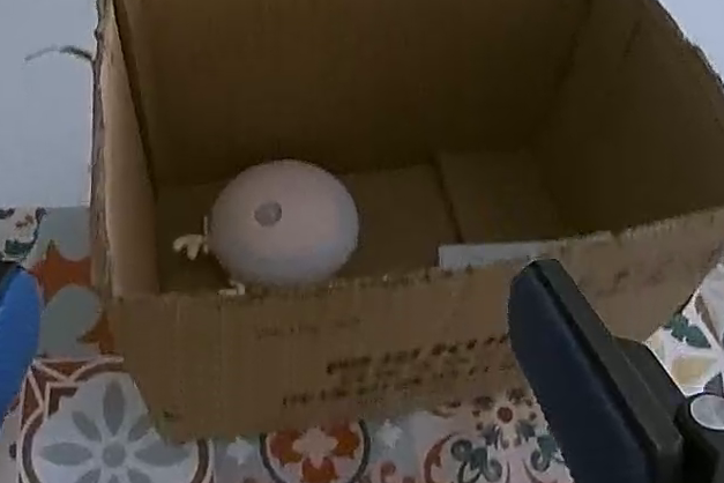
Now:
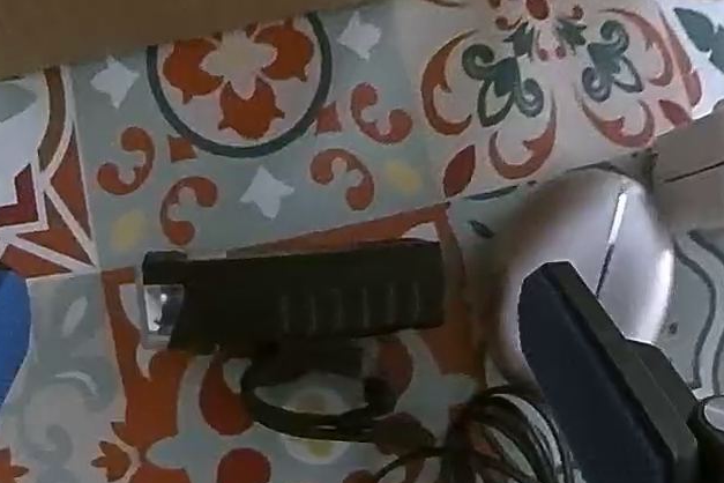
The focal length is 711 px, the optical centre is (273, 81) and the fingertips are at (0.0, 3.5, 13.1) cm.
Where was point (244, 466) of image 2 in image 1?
out of view
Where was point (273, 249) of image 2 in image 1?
out of view
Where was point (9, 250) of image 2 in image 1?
out of view
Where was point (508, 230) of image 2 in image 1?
out of view
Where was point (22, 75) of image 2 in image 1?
[186, 442]
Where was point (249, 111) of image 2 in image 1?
[319, 474]
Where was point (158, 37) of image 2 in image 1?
[269, 429]
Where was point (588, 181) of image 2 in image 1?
out of view
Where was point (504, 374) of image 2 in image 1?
out of view
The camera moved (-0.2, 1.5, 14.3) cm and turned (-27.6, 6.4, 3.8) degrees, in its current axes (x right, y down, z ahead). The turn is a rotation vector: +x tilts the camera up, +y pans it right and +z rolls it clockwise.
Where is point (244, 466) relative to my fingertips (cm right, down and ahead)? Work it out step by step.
In image 1: out of view, so can't triangulate
Depth by eye ≈ 16.3 cm
Right of the camera ≈ -0.8 cm
Down from the camera ≈ 9.8 cm
Offset = (right, down, depth) − fingertips = (-0.8, 9.8, 16.3) − (0.0, 3.5, 13.1) = (-0.8, 6.3, 3.2) cm
Is that point where the fingertips would close? no
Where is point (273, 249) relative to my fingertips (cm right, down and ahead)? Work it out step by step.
In image 1: out of view, so can't triangulate
Depth by eye ≈ 18.0 cm
Right of the camera = (x − centre x) × depth / focal length = (273 − 273) × 18.0 / 711 = 0.0 cm
Down from the camera = (y − centre y) × depth / focal length = (249 − 81) × 18.0 / 711 = 4.3 cm
Offset = (right, down, depth) − fingertips = (0.0, 4.3, 18.0) − (0.0, 3.5, 13.1) = (0.0, 0.8, 4.9) cm
Is that point where the fingertips would close? no
